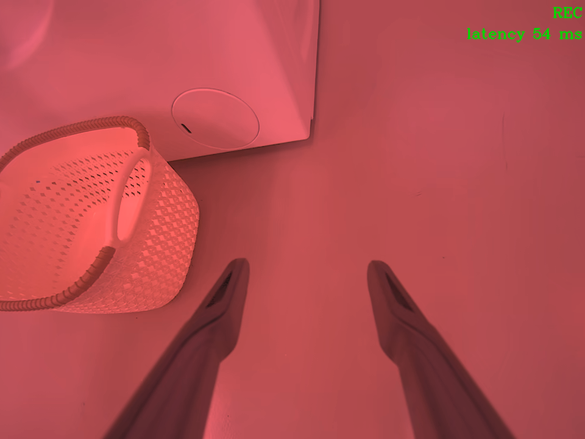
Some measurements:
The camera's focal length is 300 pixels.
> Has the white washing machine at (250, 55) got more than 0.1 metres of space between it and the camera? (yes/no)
Yes
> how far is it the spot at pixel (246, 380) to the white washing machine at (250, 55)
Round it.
Roughly 0.31 metres
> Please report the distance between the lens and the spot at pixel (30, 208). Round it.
Roughly 0.42 metres
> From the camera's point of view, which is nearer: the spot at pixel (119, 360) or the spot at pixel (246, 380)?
The spot at pixel (246, 380)
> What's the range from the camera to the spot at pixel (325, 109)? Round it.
Roughly 0.42 metres
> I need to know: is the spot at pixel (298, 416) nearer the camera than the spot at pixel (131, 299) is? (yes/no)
Yes
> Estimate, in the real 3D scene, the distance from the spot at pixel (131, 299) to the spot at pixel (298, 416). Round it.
Roughly 0.20 metres
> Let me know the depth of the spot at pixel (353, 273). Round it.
Roughly 0.31 metres
